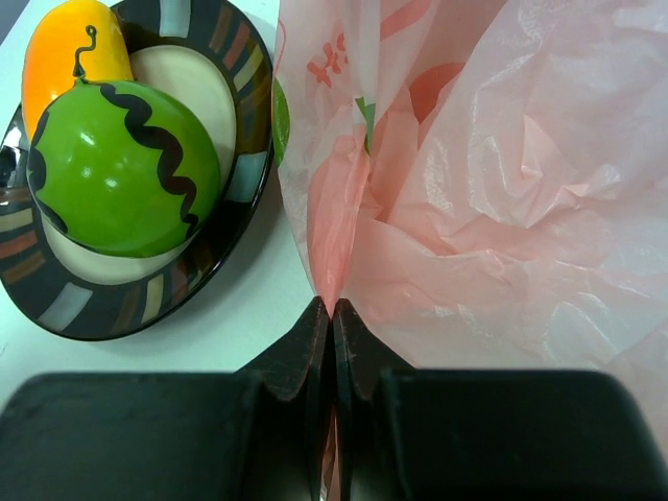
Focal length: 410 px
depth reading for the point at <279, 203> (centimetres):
22.2
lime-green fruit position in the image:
<120, 172>
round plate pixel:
<224, 224>
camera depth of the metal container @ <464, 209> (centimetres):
Not visible.
